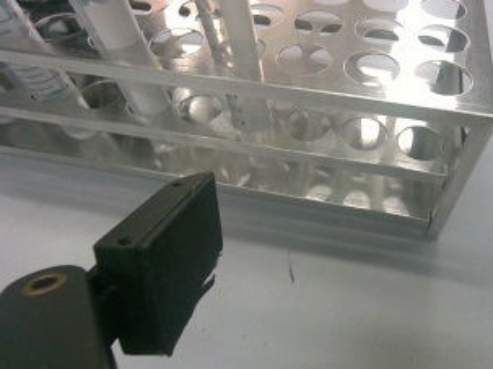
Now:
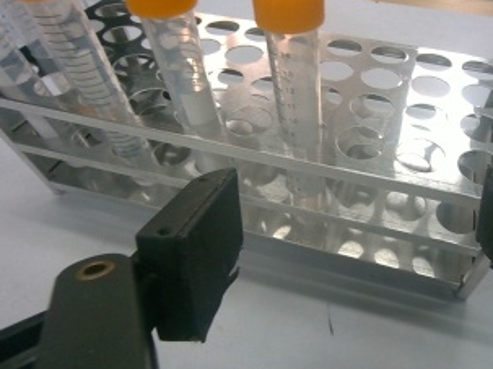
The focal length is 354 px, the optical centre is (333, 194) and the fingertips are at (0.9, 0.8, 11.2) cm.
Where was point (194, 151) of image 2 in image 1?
[121, 85]
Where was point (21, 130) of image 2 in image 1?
out of view
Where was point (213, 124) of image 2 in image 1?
[135, 48]
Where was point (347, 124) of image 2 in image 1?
[289, 41]
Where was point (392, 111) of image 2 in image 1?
[342, 26]
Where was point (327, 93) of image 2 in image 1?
[266, 11]
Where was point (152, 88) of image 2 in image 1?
[62, 14]
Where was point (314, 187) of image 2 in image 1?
[261, 116]
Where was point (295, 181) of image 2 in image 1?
[238, 113]
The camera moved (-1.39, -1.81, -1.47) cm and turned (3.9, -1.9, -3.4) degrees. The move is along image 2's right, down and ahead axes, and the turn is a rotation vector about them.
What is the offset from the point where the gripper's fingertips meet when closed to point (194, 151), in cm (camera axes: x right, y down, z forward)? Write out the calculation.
In image 1: (121, 85)
Lens distortion: small
With the camera's turn undone = (121, 85) rotated by (-3.9, 1.9, 3.4) degrees = (146, 101)
Disparity in y = 101 - 151 = -50 px
Pixels from centre = 101 - 194 = -93 px
Depth = (focal length * move down - pixels from centre * move ahead) / disparity = (354 * (-1.81) - (-93) * (-1.47)) / (-50) = (-640.74 - 136.71) / (-50) = -777.45 / (-50) = 15.5 cm
Right of the camera = (x - centre x) * depth / focal length = (194 - 333) * 15.5 / 354 = -6.1 cm
Down from the camera = (y - centre y) * depth / focal length = (151 - 194) * 15.5 / 354 = -1.9 cm
Offset = (right, down, depth) - fingertips = (-6.1, -1.9, 15.5) - (0.9, 0.8, 11.2) = (-7.0, -2.7, 4.3) cm
Would the fingertips close on that exact spot? no
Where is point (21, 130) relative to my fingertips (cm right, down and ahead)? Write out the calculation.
In image 1: out of view, so can't triangulate
Depth by eye ~ 18.0 cm
Right of the camera = (x - centre x) * depth / focal length = (21 - 333) * 18.0 / 354 = -15.9 cm
Down from the camera = (y - centre y) * depth / focal length = (130 - 194) * 18.0 / 354 = -3.3 cm
Offset = (right, down, depth) - fingertips = (-15.9, -3.3, 18.0) - (0.9, 0.8, 11.2) = (-16.8, -4.1, 6.8) cm
Would the fingertips close on that exact spot? no
